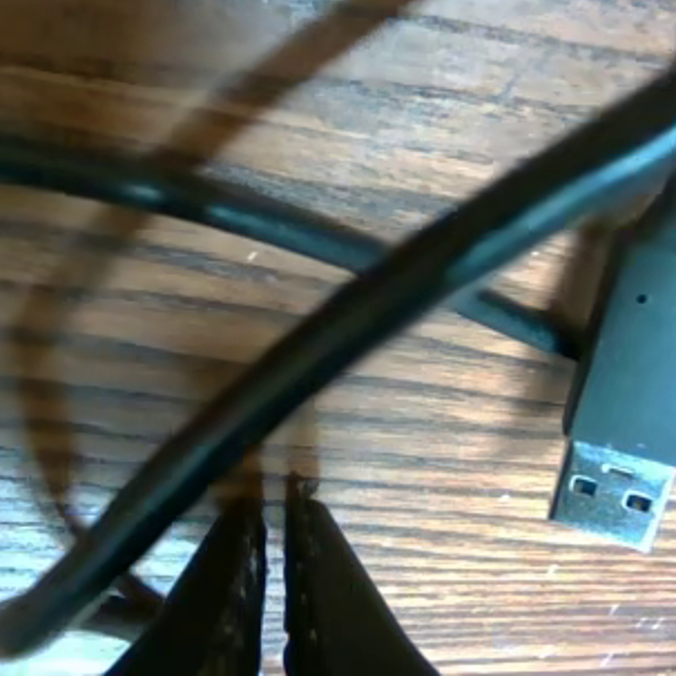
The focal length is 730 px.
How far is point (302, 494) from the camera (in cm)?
9.2
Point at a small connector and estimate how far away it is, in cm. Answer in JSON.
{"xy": [614, 487], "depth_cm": 8.7}
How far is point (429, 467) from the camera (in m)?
0.098
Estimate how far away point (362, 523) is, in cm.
10.0
